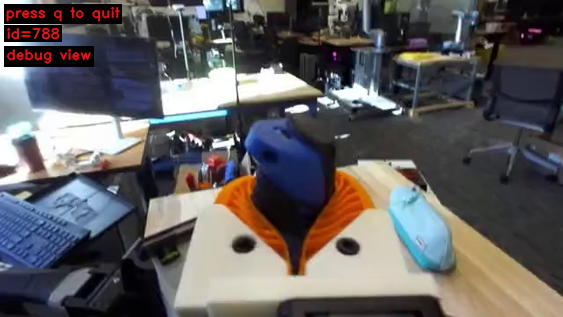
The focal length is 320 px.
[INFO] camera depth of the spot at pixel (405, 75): 3.90 meters
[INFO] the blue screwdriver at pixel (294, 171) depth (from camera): 0.15 meters
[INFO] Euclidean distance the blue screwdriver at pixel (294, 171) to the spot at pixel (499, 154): 3.37 meters
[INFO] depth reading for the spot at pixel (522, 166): 2.70 meters
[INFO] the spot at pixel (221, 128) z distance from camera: 2.96 meters
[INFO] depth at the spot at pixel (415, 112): 3.78 meters
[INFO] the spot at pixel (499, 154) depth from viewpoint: 2.91 meters
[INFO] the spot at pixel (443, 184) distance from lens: 2.45 meters
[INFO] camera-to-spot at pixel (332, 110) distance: 4.05 meters
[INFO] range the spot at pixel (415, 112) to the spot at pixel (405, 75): 0.49 meters
